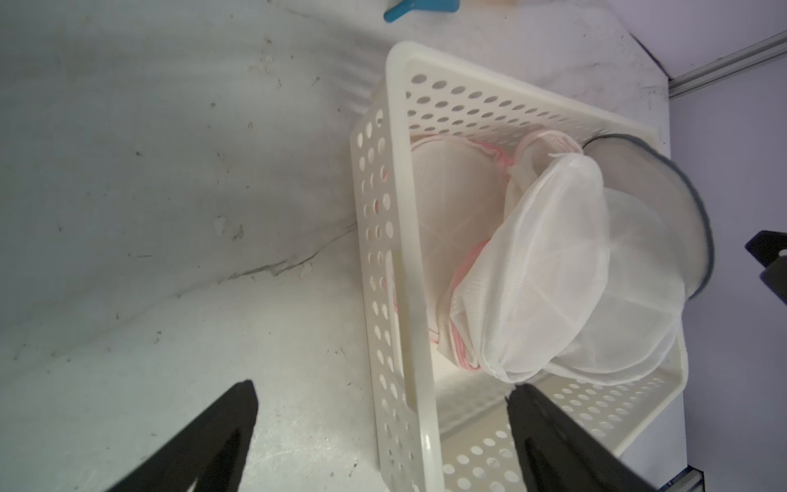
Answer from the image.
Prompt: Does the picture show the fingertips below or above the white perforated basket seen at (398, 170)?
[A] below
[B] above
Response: [A]

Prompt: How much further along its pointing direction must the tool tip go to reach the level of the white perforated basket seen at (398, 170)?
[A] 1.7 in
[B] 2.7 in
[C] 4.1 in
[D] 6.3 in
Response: [B]

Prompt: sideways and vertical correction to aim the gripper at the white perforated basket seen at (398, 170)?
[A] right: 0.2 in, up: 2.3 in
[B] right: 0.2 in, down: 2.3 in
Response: [A]

